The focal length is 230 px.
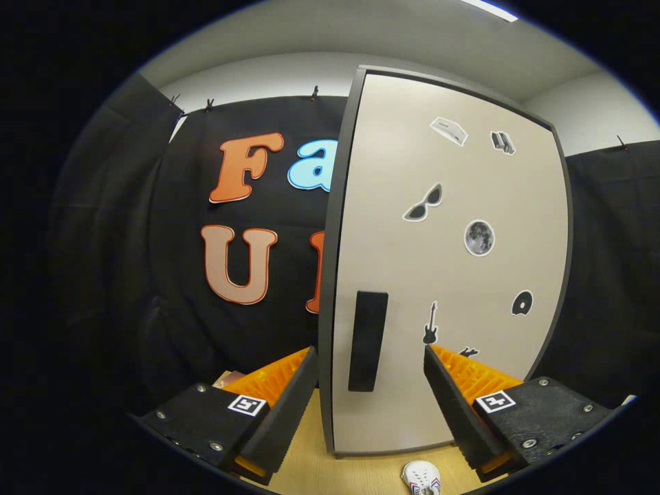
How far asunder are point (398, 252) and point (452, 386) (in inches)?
6.79

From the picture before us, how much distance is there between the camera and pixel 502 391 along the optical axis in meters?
0.052

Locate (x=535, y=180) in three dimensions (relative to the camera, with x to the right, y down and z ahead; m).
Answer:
(0.282, -0.117, 0.205)

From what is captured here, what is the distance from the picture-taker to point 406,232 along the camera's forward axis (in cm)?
23.0

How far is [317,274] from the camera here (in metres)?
0.632

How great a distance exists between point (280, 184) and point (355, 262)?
0.532m

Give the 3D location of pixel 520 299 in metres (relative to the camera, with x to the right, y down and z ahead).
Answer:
(0.254, 0.081, 0.218)

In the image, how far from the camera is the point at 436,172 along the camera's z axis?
8.76 inches

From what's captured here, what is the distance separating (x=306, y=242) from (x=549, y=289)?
0.588 metres

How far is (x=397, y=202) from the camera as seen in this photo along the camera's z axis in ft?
0.750

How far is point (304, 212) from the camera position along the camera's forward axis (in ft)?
2.138

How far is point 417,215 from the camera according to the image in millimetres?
228

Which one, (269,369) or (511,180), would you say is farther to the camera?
(511,180)

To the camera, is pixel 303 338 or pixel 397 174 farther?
pixel 303 338

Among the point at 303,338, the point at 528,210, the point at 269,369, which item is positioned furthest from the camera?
the point at 303,338

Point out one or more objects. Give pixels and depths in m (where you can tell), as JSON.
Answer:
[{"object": "white shoe", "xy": [421, 476]}, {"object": "wooden table", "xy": [366, 474]}, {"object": "shoe cabinet door", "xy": [449, 275], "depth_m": 0.229}]

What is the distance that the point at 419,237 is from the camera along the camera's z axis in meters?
0.229

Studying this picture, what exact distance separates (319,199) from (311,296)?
32.5 cm
